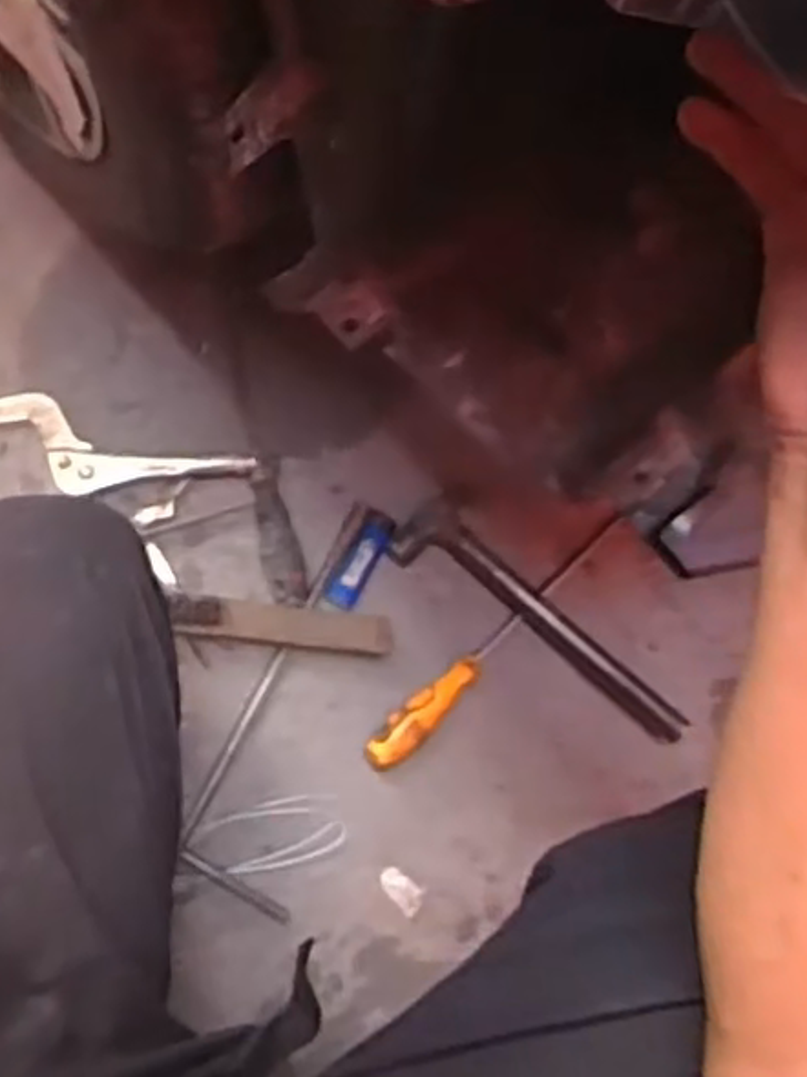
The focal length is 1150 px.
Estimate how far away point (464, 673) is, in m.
0.858
